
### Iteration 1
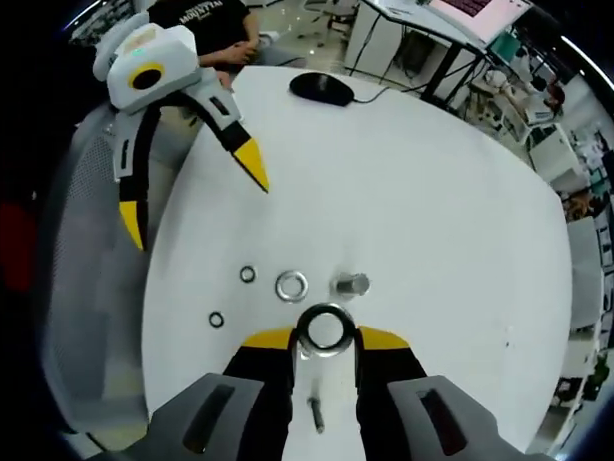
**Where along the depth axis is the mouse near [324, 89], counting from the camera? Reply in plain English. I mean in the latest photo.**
That's 29.4 cm.

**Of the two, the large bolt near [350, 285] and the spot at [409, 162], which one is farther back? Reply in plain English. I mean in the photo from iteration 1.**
The spot at [409, 162] sits farther back.


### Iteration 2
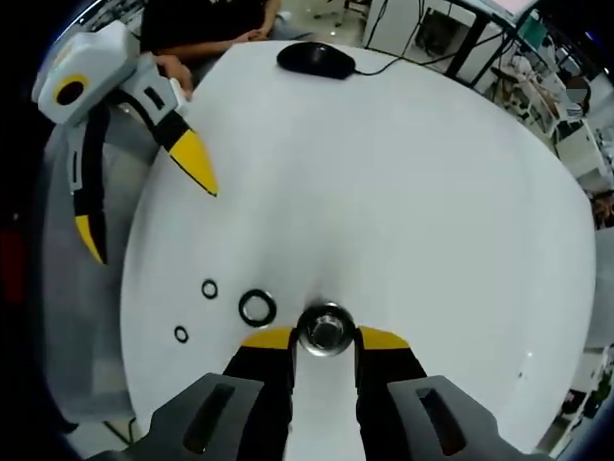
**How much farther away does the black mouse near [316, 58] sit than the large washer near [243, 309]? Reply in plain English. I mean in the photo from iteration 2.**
Close to 3.8 cm.

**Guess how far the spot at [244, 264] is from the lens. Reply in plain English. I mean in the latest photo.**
18.5 cm from the camera.

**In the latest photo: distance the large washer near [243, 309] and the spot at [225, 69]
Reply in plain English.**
Around 34.2 cm.

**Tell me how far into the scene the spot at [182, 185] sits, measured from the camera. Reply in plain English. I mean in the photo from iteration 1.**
Roughly 25.1 cm.

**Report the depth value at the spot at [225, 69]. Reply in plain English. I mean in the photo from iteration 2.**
24.7 cm.

